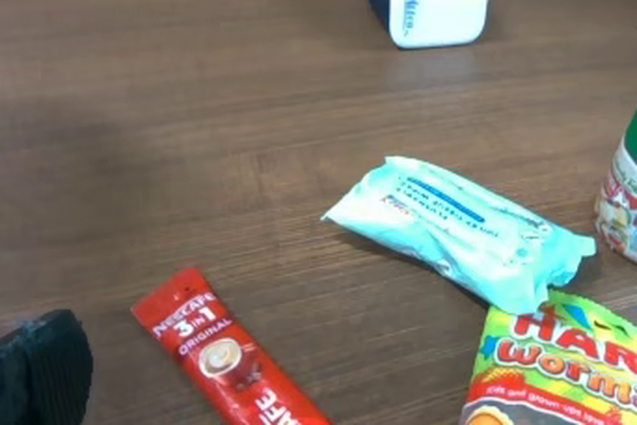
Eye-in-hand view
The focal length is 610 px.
Question: Suppose the colourful candy bag at pixel (582, 388) gets nudged to the left in the picture; would it end up more centred?
a. yes b. no
Answer: a

Question: If a person described the light blue packet at pixel (429, 213) as being to the left of the red sachet at pixel (272, 414) here, did they make an error?
a. no b. yes
Answer: b

Question: Sorting by position in the frame with the lowest in the image listed first, which of the red sachet at pixel (272, 414) or the light blue packet at pixel (429, 213) comes first?
a. the light blue packet b. the red sachet
Answer: b

Question: If the camera were centred on the light blue packet at pixel (429, 213) and should pan to centre the red sachet at pixel (272, 414), which pan direction would be an error, left or right?
a. right b. left
Answer: a

